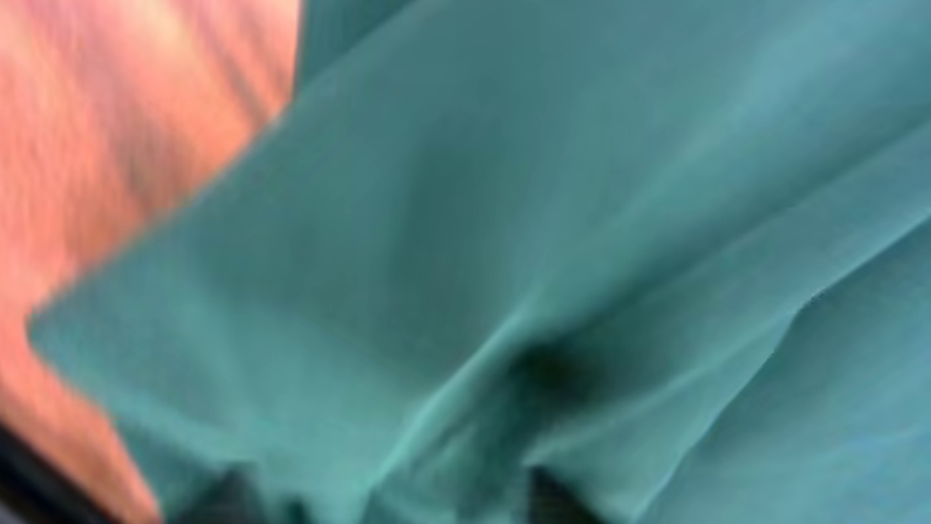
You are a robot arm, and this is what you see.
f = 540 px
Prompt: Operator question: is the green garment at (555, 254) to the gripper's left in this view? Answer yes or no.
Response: No.

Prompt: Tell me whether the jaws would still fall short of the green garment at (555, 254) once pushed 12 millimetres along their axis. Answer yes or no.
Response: Yes.

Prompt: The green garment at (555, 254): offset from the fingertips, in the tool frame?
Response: Right 30 millimetres, then up 35 millimetres, then forward 25 millimetres.

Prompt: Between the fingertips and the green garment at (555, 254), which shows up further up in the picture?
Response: The green garment at (555, 254).

